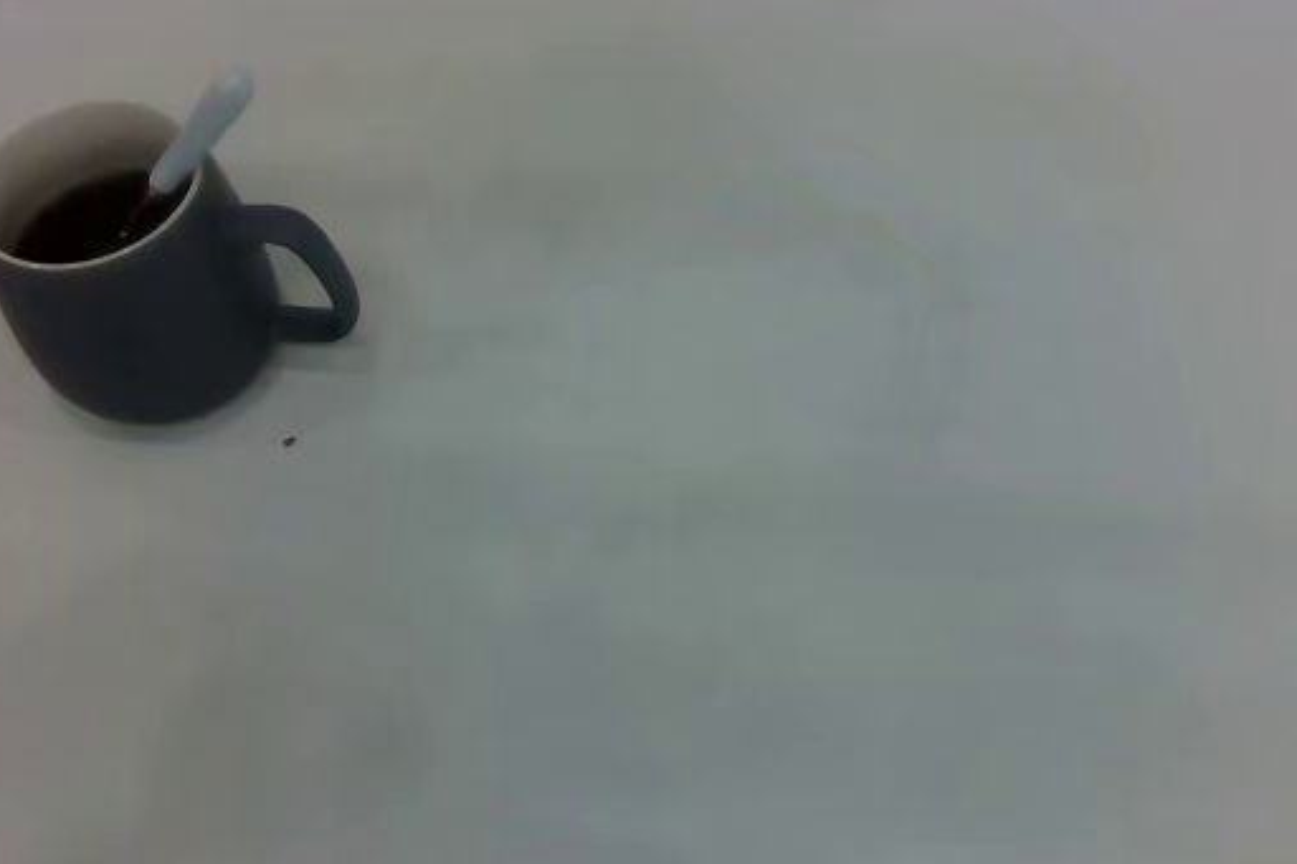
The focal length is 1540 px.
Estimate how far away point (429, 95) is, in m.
0.676
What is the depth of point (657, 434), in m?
0.584
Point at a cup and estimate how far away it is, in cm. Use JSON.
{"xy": [138, 317], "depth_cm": 53.5}
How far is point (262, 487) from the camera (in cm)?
57.5
